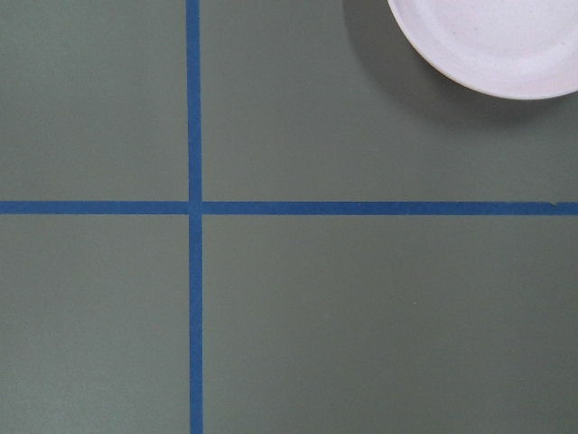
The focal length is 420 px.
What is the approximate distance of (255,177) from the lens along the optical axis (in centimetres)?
33.2

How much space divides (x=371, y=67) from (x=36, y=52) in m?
0.261

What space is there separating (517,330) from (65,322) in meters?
0.364

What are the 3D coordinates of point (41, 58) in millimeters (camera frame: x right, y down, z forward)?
(-191, -124, 324)

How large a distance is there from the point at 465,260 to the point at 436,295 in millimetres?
36

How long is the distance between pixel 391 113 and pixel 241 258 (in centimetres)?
16.5

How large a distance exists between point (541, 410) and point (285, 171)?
29.0cm

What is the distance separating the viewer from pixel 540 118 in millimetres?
334

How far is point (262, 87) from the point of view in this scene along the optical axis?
1.079 ft

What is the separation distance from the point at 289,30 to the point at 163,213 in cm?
17.5

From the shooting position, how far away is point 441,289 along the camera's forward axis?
1.114ft

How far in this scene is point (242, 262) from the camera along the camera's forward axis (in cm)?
33.4

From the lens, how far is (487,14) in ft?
1.073

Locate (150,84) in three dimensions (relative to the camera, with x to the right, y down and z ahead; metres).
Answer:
(-0.108, -0.105, 0.327)

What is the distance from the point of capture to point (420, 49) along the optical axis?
313 millimetres

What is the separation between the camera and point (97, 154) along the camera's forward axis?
32.7 cm

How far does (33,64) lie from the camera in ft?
1.062

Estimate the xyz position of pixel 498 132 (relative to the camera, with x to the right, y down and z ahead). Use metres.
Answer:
(0.167, -0.069, 0.334)
